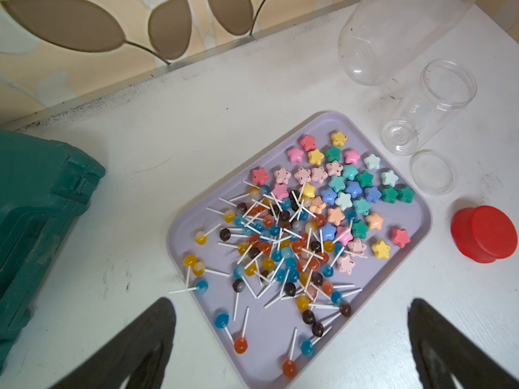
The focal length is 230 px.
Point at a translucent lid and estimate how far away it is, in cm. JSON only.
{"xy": [433, 171], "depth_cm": 36.1}
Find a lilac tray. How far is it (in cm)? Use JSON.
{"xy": [273, 322], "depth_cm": 27.4}
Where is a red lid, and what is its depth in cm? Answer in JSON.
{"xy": [492, 228], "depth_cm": 30.5}
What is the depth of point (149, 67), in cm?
40.4
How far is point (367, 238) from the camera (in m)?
0.315
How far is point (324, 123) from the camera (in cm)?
37.2
